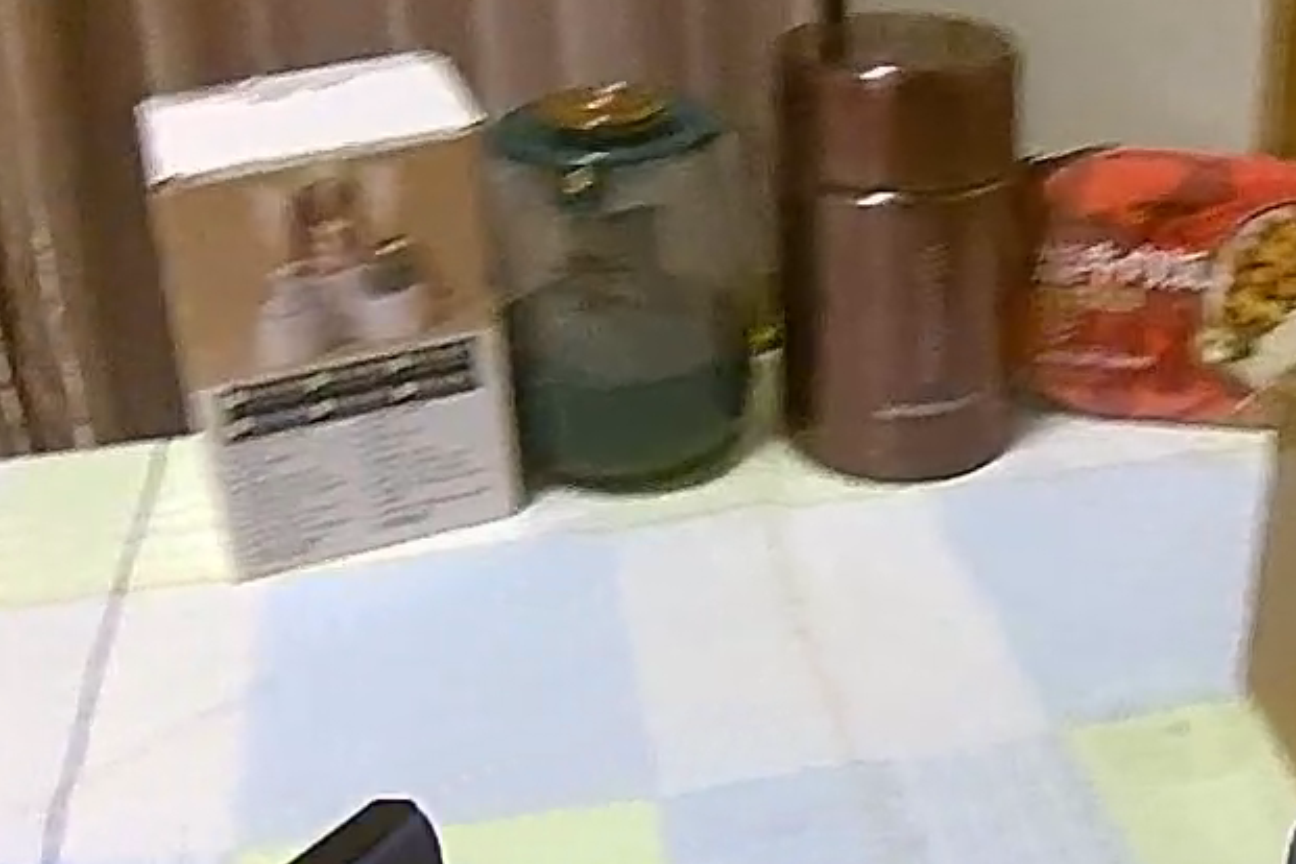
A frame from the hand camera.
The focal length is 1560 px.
The cardboard box at pixel [324, 247] — how long is it in cm? A rough figure will do. -> 21
Need depth of the cardboard box at pixel [324, 247] from the camera. [cm] A rough figure will do. -> 58
